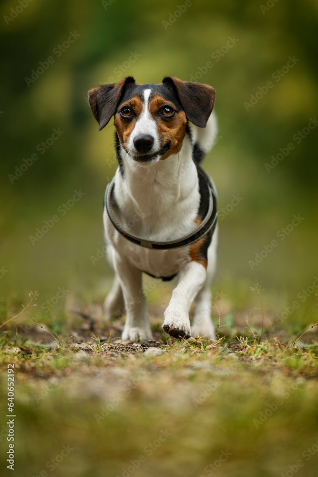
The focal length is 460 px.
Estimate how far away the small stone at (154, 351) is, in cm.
293.7
